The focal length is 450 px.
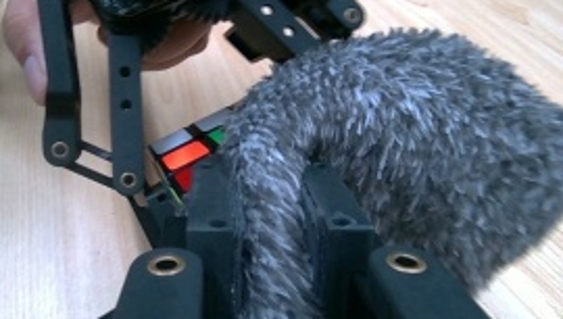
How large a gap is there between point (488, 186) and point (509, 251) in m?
0.015

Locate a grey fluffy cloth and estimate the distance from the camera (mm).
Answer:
[430,159], 97 mm

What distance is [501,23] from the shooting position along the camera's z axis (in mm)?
379

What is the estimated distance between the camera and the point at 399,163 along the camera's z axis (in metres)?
0.096

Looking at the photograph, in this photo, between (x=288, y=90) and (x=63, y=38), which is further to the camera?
(x=63, y=38)

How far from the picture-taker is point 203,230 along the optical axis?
71 mm

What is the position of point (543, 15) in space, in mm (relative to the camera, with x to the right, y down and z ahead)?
(208, -116, 393)

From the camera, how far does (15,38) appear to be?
13.7cm

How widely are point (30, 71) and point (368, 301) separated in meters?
0.122

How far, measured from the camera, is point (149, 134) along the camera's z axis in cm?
25.8

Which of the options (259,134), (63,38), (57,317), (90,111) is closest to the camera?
(259,134)

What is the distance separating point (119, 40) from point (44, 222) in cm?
12.3

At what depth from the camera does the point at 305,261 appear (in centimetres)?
8.0

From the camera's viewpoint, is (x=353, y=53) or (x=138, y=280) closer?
(x=138, y=280)

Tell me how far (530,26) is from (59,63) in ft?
1.215

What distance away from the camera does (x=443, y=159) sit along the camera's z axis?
9.7 cm

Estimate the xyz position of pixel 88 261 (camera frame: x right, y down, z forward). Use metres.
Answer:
(-0.089, 0.047, 0.199)

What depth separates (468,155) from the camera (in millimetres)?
98
